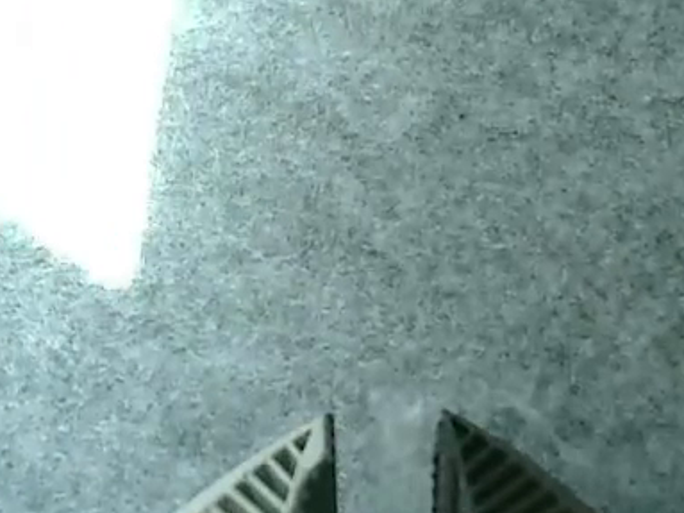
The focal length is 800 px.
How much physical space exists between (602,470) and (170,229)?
119 mm

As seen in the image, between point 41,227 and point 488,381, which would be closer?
point 488,381

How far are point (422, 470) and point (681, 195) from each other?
93 millimetres

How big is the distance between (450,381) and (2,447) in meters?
0.103

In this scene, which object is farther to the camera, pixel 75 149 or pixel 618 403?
pixel 75 149

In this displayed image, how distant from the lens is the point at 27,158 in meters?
0.217

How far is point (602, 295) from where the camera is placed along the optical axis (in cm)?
18.8

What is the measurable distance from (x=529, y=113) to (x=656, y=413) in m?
0.083

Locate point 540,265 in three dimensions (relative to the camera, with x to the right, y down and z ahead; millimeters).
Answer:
(48, 2, 193)

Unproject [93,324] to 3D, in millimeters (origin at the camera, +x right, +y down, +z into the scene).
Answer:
(-59, 16, 198)

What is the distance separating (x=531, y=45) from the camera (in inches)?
8.56

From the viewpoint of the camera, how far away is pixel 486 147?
0.207 meters

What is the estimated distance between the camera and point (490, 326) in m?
0.188

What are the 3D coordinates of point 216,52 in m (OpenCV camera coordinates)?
(-0.033, -0.054, 0.224)

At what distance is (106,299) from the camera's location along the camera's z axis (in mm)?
200

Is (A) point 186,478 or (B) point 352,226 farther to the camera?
(B) point 352,226

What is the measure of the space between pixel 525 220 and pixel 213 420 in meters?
0.089

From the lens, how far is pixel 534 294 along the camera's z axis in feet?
0.624

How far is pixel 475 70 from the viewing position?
0.216 m

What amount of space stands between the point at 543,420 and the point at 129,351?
0.323 ft

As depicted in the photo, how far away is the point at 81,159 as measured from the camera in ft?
0.706
